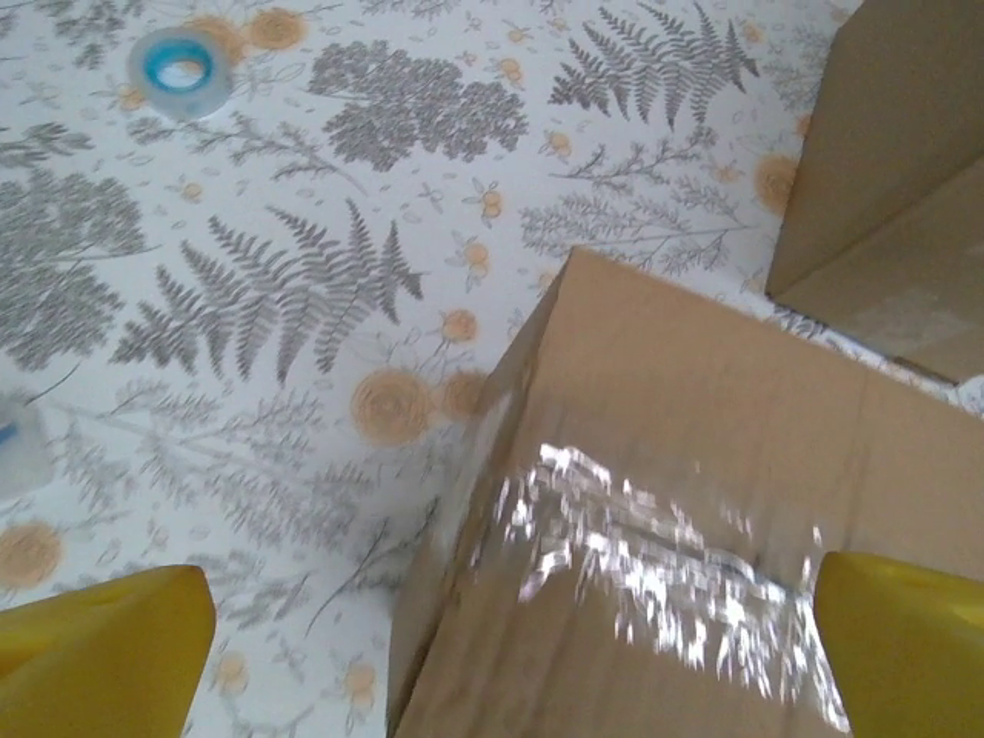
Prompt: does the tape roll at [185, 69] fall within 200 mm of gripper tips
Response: no

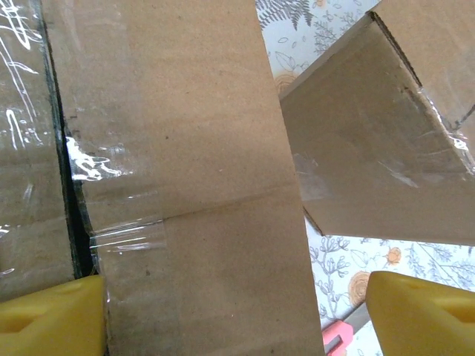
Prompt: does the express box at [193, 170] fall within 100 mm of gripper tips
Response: yes

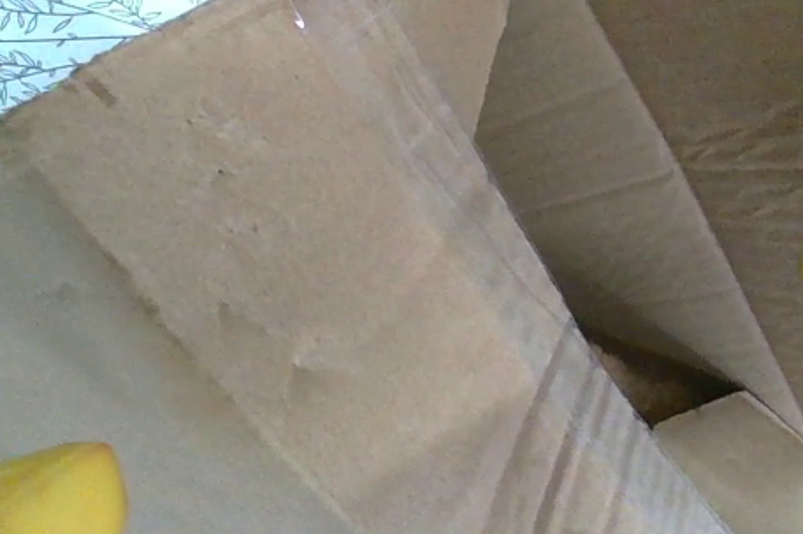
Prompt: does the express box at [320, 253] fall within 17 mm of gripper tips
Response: no

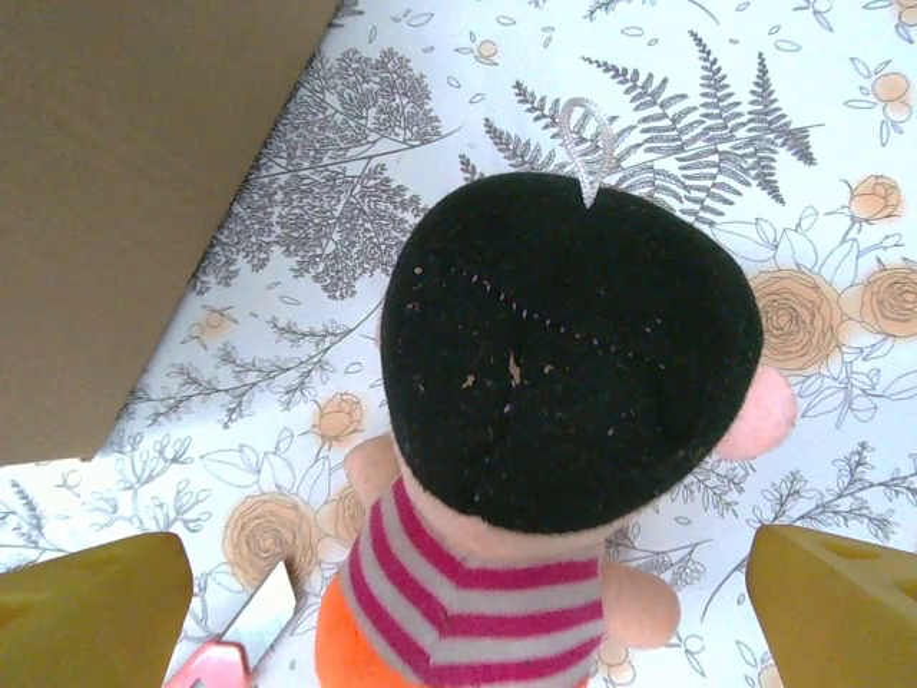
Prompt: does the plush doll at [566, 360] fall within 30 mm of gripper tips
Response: no

